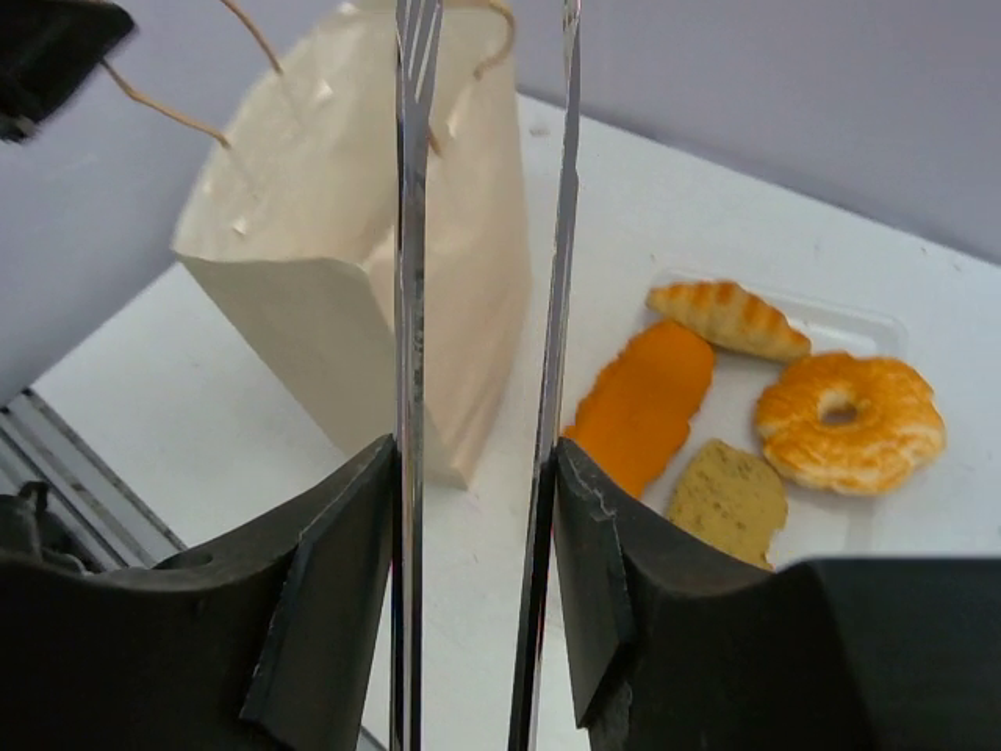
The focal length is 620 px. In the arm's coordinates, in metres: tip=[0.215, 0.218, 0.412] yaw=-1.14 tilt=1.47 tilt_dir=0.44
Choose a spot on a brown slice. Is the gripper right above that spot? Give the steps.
Brown slice: at (728, 501)
Spot straight below the gripper: (566, 683)
Gap right in the image ≈ 0.142 m
Gap up in the image ≈ 0.130 m
Image right, in the arm's axes = (cos(yaw), sin(yaw)) = (cos(-1.14), sin(-1.14)) = (0.418, -0.909)
Image up, in the arm's axes = (-sin(yaw), cos(yaw)) = (0.909, 0.418)
Move = gap right × image right + gap up × image up = 0.142 × (0.418, -0.909) + 0.130 × (0.909, 0.418) = (0.178, -0.075) m
Target = tip + move = (0.215, 0.218) + (0.178, -0.075) = (0.393, 0.143) m
Length of the move = √(0.178² + (-0.075)²) = 0.193 m
Lined up (within 0.02 m)? 0.193 ≥ 0.02, so no
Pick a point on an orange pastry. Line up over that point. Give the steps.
Orange pastry: at (631, 426)
Spot straight below the gripper: (566, 683)
Gap right in the image ≈ 0.069 m
Gap up in the image ≈ 0.192 m
Image right, in the arm's axes = (cos(yaw), sin(yaw)) = (cos(-1.14), sin(-1.14)) = (0.418, -0.909)
Image up, in the arm's axes = (-sin(yaw), cos(yaw)) = (0.909, 0.418)
Move = gap right × image right + gap up × image up = 0.069 × (0.418, -0.909) + 0.192 × (0.909, 0.418) = (0.203, 0.018) m
Target = tip + move = (0.215, 0.218) + (0.203, 0.018) = (0.418, 0.236) m
Length of the move = √(0.203² + 0.018²) = 0.204 m
Lined up before moving (within 0.02 m)? 0.204 ≥ 0.02, so no
